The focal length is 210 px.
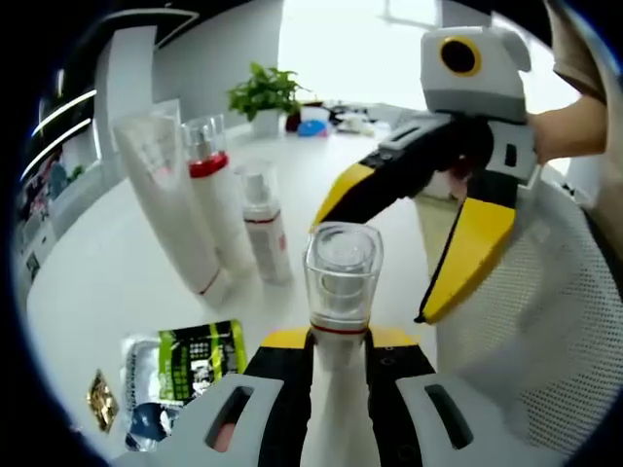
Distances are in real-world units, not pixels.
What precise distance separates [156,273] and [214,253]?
0.135 m

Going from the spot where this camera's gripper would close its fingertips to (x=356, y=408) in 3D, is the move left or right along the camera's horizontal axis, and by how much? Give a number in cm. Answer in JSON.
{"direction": "right", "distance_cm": 2.1}

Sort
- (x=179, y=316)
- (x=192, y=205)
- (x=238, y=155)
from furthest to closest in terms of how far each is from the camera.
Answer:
(x=238, y=155) → (x=179, y=316) → (x=192, y=205)

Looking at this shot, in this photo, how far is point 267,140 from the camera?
75.0 cm

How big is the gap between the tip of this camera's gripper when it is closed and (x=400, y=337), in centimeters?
5.0

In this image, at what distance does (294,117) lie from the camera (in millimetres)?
842

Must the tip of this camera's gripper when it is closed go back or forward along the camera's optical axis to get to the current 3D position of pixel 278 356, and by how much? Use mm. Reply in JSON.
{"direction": "back", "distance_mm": 47}

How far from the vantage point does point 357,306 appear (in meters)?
0.077

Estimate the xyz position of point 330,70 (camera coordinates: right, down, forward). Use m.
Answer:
(-0.013, -1.711, 1.580)

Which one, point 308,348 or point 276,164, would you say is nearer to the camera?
point 308,348

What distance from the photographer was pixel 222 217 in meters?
0.164

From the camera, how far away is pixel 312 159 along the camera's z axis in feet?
1.758

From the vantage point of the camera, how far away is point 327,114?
2.463 feet

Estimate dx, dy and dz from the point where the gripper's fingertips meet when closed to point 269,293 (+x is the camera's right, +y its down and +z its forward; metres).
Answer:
(-0.061, 0.004, 0.074)

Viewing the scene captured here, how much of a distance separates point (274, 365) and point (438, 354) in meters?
0.151

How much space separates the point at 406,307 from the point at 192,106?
307.8 centimetres

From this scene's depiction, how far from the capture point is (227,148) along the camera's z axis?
69.4 cm

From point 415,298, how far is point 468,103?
18.2cm

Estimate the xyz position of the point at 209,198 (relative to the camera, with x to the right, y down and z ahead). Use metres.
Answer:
(-0.101, -0.033, 0.147)

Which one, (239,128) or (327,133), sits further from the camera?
(239,128)

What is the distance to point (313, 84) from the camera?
1691mm

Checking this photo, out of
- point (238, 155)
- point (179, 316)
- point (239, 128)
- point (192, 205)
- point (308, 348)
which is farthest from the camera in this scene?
point (239, 128)

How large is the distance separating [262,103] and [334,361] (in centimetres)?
91.9

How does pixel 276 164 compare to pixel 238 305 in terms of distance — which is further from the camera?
pixel 276 164

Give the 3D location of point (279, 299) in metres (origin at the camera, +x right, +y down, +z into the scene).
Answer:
(-0.051, 0.059, 0.193)

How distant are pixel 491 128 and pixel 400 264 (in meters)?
0.181

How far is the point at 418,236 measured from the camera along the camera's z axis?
0.276 meters
